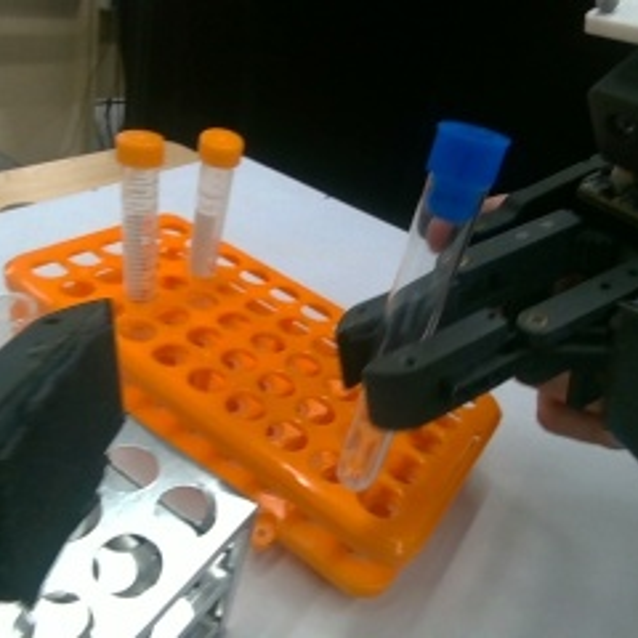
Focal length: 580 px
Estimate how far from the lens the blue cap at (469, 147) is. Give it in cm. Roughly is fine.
Estimated at 13 cm.
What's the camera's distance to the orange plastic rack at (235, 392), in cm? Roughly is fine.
It's 25 cm away.
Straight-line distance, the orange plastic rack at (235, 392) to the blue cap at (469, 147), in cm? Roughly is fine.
16 cm or so.
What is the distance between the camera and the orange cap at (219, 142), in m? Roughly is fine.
It's about 0.28 m away.
